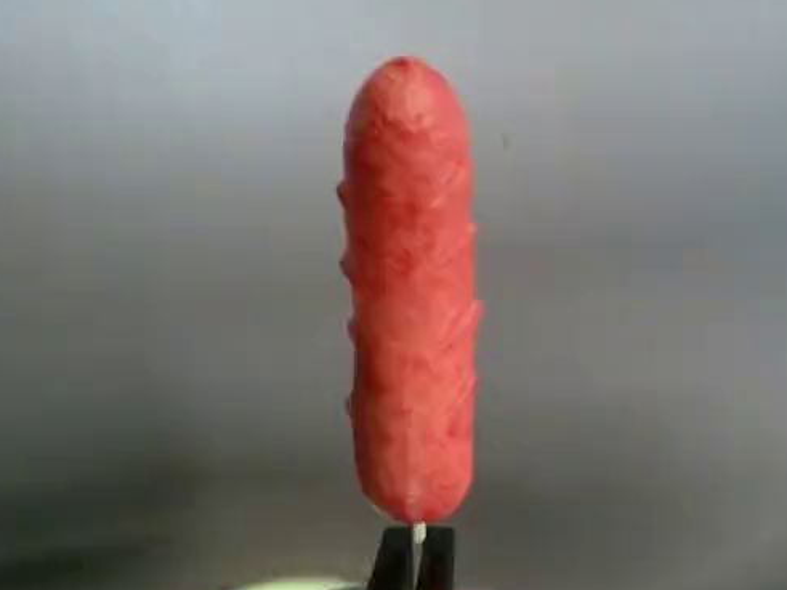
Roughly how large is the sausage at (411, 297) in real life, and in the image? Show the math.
Actual span ≈ 9.5 cm
Edges: (401, 58), (422, 521)
Span in pixels = √((422 - 401)² + (521 - 58)²) = 463 px
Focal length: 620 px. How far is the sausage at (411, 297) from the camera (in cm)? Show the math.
Depth = focal length · actual span / span in pixels = 620 · 9.5 / 463 = 12.7 cm
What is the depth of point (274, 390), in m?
0.342
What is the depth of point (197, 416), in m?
0.343
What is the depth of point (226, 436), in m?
0.347
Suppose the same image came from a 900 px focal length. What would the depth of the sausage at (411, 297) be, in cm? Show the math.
Depth = focal length · actual span / span in pixels = 900 · 9.5 / 463 = 18.5 cm
